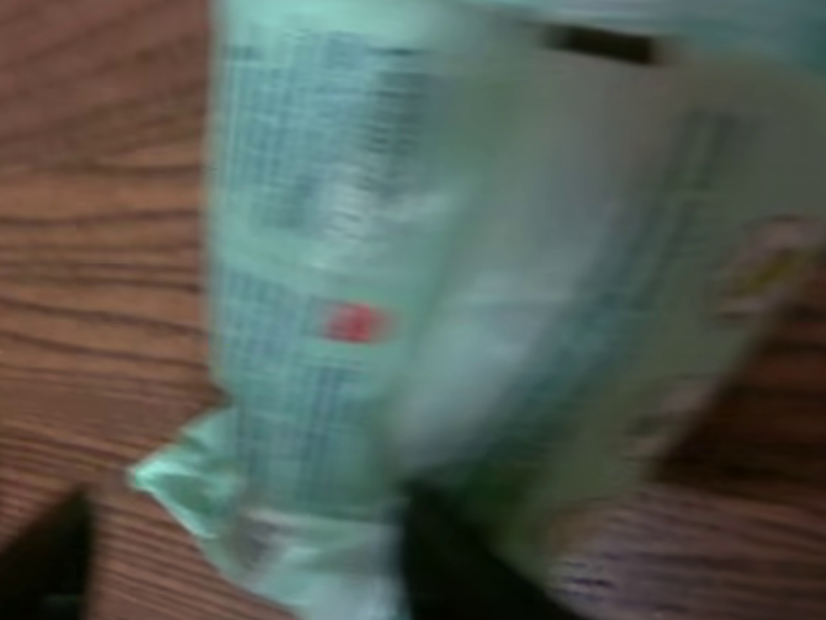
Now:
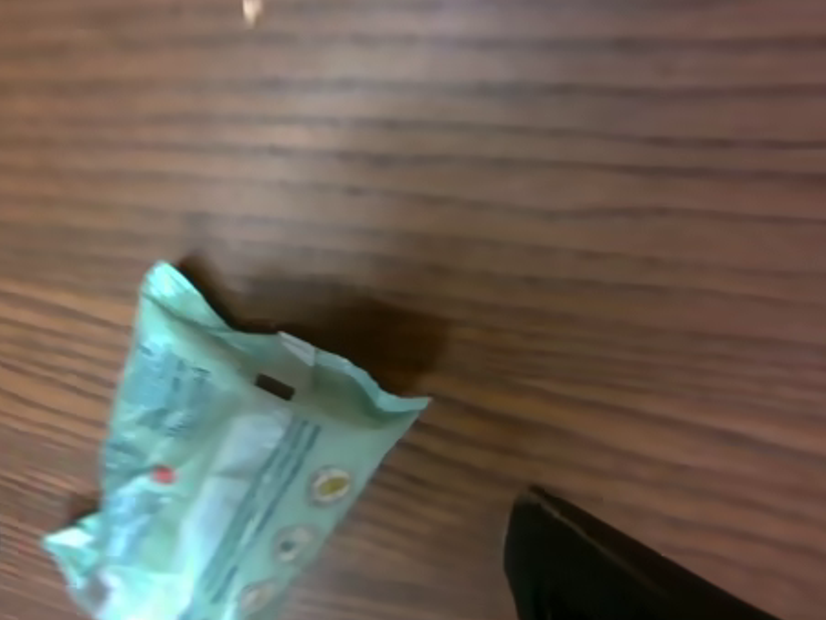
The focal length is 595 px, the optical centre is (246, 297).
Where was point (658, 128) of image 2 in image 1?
out of view
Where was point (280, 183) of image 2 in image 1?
out of view
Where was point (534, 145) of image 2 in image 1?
out of view
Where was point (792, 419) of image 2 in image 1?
out of view
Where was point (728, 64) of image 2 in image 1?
out of view
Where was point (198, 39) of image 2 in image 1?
out of view
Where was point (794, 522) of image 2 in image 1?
out of view
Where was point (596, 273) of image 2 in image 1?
out of view
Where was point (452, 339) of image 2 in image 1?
out of view
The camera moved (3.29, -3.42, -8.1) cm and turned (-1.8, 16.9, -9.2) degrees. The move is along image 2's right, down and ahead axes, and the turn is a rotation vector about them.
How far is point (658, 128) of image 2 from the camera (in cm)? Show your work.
Match in image 1: out of view, so can't triangulate
Depth ≈ 14.3 cm
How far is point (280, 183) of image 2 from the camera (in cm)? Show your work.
Match in image 1: out of view, so can't triangulate
Depth ≈ 16.6 cm
